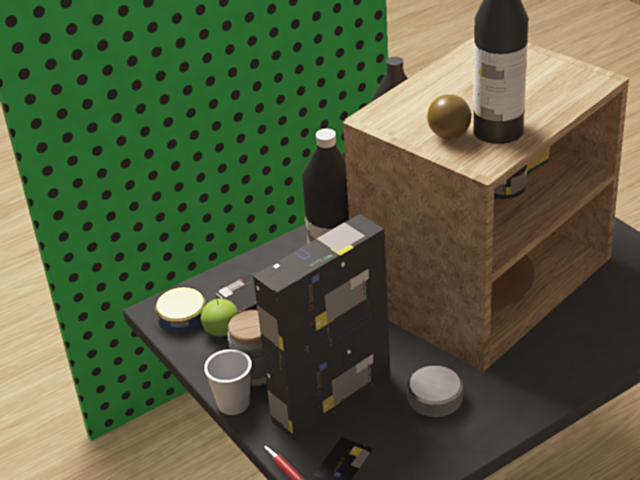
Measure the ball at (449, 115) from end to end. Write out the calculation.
True size ~ 6.4 cm
Edge pixels: (449, 94), (449, 138)
Apparent size = 138 - 94 = 44 px
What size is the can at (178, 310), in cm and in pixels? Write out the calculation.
True size ~ 7.8 cm
Edge pixels: (156, 310), (202, 310)
Apparent size = 202 - 156 = 46 px
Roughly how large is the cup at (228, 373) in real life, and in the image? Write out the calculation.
True size ~ 9.9 cm
Edge pixels: (228, 350), (228, 414)
Apparent size = 414 - 350 = 64 px
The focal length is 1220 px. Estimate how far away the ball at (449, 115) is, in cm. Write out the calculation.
Depth = focal length * true size / apparent size = 1220 * 6.4 / 44 = 177.5 cm
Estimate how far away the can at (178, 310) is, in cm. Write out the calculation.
Depth = focal length * true size / apparent size = 1220 * 7.8 / 46 = 206.9 cm
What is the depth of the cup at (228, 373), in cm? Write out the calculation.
Depth = focal length * true size / apparent size = 1220 * 9.9 / 64 = 188.7 cm
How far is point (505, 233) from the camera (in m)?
1.917
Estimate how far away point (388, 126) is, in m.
1.863
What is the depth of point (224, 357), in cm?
190.6
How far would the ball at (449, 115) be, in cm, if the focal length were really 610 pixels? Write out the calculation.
Depth = focal length * true size / apparent size = 610 * 6.4 / 44 = 88.7 cm
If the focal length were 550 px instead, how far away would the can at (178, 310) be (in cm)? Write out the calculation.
Depth = focal length * true size / apparent size = 550 * 7.8 / 46 = 93.3 cm
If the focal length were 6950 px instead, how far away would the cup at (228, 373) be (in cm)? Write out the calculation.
Depth = focal length * true size / apparent size = 6950 * 9.9 / 64 = 1075.1 cm
